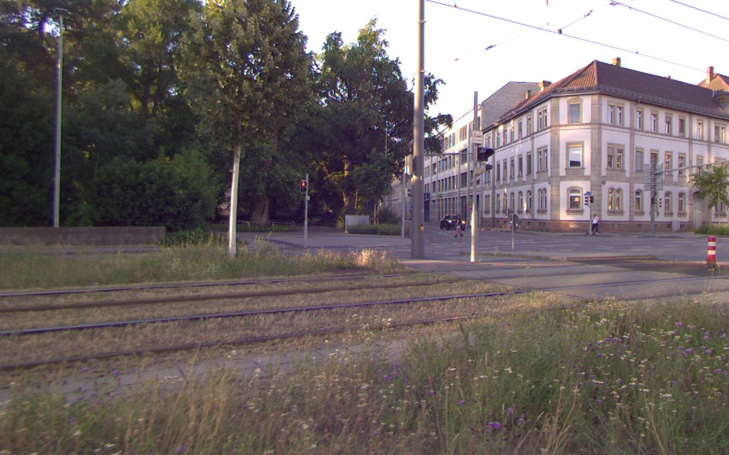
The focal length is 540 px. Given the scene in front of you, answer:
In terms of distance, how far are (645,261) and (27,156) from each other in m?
24.5

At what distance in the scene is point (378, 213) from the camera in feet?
139

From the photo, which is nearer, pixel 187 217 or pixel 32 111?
pixel 32 111

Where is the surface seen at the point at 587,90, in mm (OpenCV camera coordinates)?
(19686, -11633, 45699)

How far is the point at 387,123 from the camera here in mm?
52304

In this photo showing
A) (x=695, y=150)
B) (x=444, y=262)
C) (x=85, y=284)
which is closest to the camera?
(x=85, y=284)

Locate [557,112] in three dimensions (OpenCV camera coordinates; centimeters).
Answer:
(1757, -1007, 4729)

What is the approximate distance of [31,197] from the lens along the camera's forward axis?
72.4 feet

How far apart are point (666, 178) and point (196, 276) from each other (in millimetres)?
53061

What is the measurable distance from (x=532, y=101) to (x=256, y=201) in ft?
92.4

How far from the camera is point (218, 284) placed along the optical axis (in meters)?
9.68

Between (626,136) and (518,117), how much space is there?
12.0 metres

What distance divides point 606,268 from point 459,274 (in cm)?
437

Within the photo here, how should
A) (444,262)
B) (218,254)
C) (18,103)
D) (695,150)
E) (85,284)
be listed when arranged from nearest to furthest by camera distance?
(85,284), (218,254), (444,262), (18,103), (695,150)

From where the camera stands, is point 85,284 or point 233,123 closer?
point 85,284

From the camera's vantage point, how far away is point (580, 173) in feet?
152

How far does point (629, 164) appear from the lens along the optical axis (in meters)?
48.4

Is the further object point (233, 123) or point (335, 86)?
point (335, 86)

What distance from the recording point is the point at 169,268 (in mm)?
10771

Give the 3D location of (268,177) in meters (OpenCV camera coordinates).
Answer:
(-6.69, -3.40, 37.80)

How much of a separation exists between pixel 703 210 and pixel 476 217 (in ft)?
98.1

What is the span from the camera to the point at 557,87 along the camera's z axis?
4734 centimetres

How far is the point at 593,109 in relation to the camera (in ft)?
150
